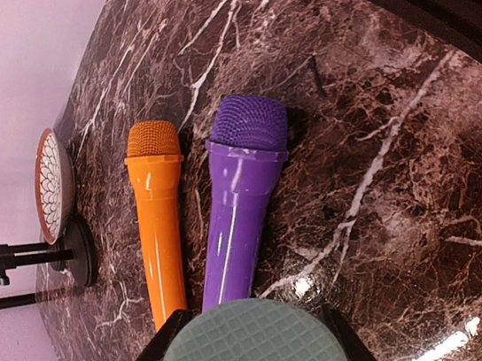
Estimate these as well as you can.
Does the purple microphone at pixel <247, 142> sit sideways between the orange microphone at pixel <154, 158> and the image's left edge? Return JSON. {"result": "no"}
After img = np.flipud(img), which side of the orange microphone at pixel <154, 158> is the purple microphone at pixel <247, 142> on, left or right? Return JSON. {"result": "right"}
